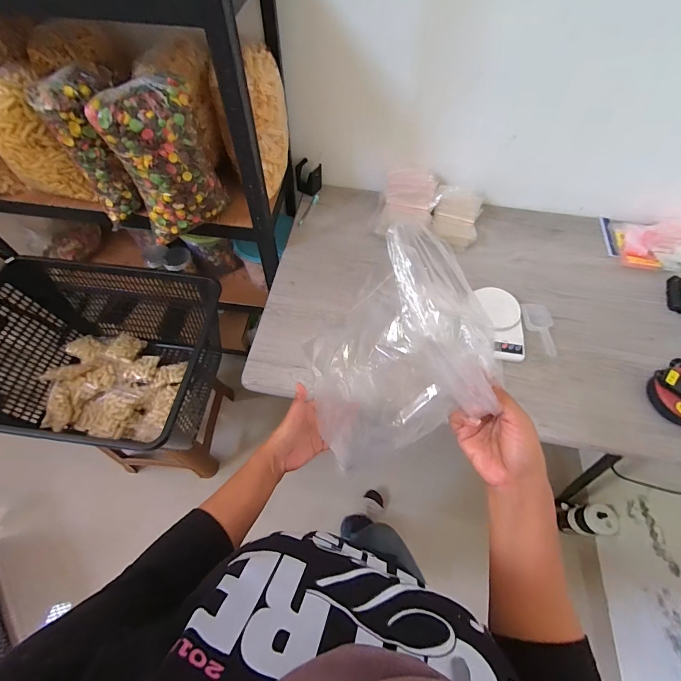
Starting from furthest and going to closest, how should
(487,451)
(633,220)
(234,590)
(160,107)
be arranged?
(633,220), (160,107), (487,451), (234,590)

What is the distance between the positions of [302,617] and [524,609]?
23.9 cm

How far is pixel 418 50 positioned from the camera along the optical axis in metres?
0.792

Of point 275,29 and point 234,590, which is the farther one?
point 275,29

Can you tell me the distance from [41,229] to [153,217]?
652 millimetres

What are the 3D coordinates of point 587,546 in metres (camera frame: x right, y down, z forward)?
(0.871, 0.726, 1.314)

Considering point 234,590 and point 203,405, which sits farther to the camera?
point 203,405

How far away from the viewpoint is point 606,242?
3.228ft

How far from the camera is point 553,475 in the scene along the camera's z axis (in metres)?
1.383

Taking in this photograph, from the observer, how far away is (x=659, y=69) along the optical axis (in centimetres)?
93.0

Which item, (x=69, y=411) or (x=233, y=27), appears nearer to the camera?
(x=233, y=27)

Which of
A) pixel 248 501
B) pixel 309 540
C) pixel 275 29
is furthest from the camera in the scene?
pixel 275 29

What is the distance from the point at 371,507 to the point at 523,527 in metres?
1.041

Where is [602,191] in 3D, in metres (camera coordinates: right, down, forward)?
(0.758, -0.435, 1.041)

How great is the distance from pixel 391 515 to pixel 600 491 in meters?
0.692

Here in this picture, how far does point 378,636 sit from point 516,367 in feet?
2.195

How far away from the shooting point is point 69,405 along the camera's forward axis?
3.057ft

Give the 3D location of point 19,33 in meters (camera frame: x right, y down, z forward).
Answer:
(-0.692, -0.661, 0.725)

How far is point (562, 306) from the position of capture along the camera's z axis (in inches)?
33.72

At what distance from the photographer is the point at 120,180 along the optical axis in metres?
0.797

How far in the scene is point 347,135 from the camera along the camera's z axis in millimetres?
968

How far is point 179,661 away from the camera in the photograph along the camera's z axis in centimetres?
19.9

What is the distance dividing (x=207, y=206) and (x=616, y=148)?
113.9 centimetres
